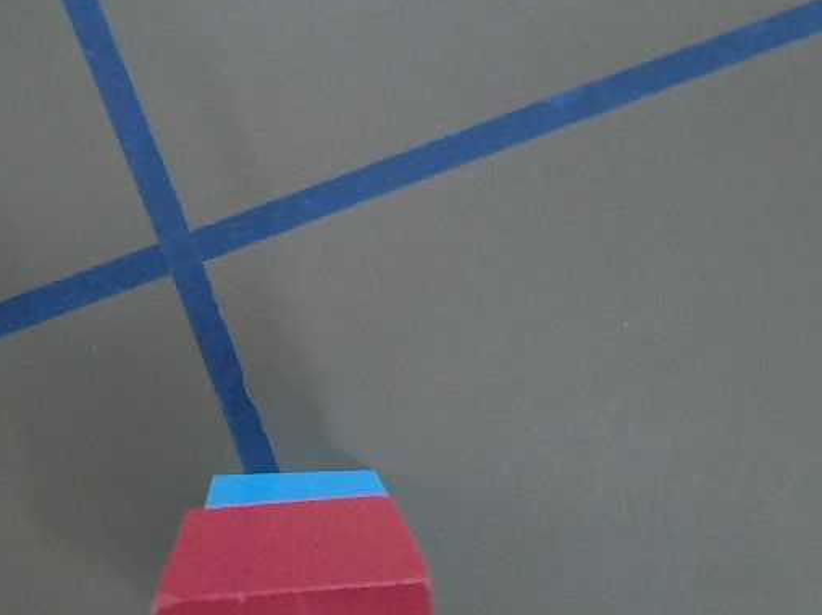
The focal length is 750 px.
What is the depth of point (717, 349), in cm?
23.5
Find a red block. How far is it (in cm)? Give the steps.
Position in the image: (325, 575)
Endpoints: (163, 576), (428, 576)
Span in the image = 428 − 163 = 265 px
Real span ≈ 5.0 cm
Depth = focal length × real span / span in the image = 750 × 5.0 / 265 = 14.2 cm
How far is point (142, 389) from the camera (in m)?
0.228
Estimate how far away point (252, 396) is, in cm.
22.9
